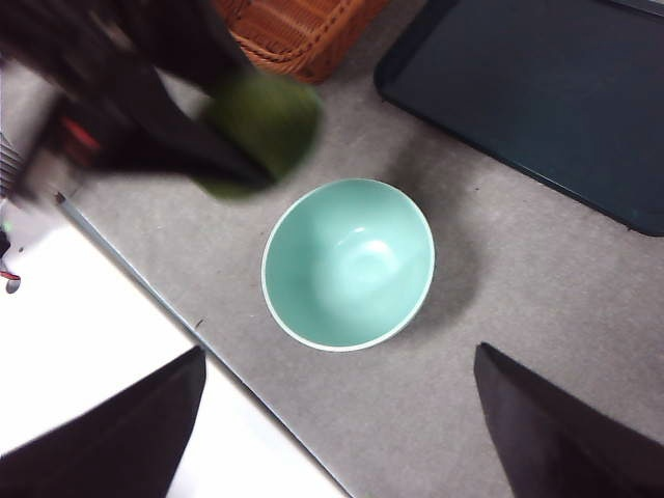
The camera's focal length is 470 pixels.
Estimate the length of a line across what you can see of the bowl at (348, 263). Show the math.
True size: about 11.9 cm
Opposite edges: (348, 180), (348, 351)
Size in the image = 351 - 180 = 171 px
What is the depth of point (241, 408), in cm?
35.6
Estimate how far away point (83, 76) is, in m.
0.16
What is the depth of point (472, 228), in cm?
34.6
